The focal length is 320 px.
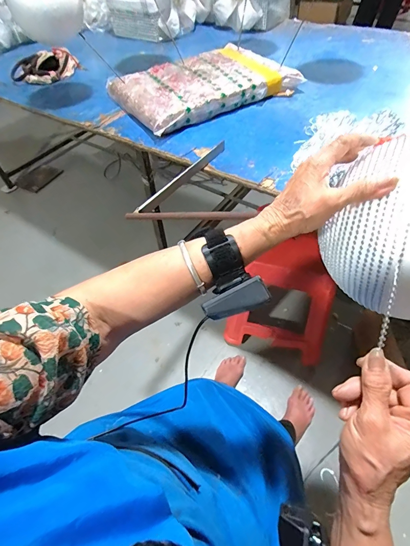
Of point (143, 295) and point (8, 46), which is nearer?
point (143, 295)

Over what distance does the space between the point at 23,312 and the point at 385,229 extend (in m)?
0.313

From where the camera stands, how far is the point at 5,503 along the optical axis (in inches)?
7.47

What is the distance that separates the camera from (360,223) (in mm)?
298

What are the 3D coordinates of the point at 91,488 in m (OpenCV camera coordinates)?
(-0.086, 0.163, 0.238)

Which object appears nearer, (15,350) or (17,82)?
(15,350)

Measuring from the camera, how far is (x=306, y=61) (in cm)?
124.3

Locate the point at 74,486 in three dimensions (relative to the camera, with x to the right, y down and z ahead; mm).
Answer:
(-95, 156, 231)

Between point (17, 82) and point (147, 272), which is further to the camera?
point (17, 82)

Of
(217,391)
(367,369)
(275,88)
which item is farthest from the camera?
(275,88)

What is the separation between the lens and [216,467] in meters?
0.549

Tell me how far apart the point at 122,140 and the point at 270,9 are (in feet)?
3.706

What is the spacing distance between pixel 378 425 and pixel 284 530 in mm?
136

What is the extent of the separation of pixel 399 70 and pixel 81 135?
6.937 feet

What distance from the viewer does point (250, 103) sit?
100.3cm

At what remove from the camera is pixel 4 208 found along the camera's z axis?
77.19 inches

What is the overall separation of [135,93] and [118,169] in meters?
1.259

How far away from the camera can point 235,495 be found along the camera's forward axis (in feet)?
1.672

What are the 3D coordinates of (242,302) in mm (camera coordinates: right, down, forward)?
(39, 31, 331)

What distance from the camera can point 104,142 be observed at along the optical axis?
244.5 cm

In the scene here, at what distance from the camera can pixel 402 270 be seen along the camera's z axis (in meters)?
0.278

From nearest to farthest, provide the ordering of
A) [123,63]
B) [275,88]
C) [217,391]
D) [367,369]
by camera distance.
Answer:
1. [367,369]
2. [217,391]
3. [275,88]
4. [123,63]

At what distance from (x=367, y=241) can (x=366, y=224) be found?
16 millimetres
